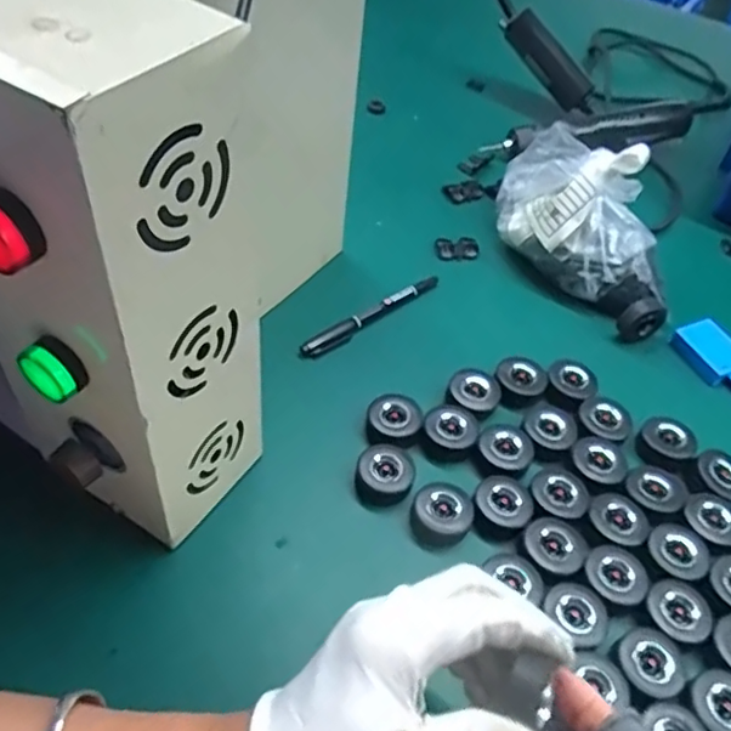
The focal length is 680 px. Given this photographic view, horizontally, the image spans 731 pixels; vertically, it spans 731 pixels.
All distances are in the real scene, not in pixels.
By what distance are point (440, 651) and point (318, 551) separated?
0.475ft

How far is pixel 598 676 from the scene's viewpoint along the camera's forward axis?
0.361 metres

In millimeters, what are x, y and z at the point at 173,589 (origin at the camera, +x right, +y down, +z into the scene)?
(-110, 128, 387)

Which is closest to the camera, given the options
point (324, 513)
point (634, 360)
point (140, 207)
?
point (140, 207)

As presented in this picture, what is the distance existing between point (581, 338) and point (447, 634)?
1.105ft

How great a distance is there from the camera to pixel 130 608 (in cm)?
38.2

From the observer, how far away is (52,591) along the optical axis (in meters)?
0.385

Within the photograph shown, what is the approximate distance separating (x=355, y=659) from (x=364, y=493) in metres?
0.161

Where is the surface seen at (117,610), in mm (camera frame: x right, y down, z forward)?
(-140, 138, 382)

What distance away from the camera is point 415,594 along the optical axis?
301 mm

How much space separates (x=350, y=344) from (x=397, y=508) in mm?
141

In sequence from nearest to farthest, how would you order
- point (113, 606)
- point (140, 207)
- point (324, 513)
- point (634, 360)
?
1. point (140, 207)
2. point (113, 606)
3. point (324, 513)
4. point (634, 360)

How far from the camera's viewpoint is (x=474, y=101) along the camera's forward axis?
0.785 m

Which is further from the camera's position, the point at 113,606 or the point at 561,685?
the point at 113,606

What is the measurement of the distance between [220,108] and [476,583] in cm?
22.6

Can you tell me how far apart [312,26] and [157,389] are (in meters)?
0.226

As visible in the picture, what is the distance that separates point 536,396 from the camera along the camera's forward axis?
0.490 m

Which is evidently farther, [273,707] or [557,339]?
[557,339]

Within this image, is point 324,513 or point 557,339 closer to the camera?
point 324,513

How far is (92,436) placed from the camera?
1.144ft

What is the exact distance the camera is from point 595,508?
433 millimetres

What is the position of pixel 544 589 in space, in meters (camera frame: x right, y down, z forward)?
(0.103, 0.129, 0.392)

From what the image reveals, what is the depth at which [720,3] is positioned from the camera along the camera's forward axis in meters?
2.257
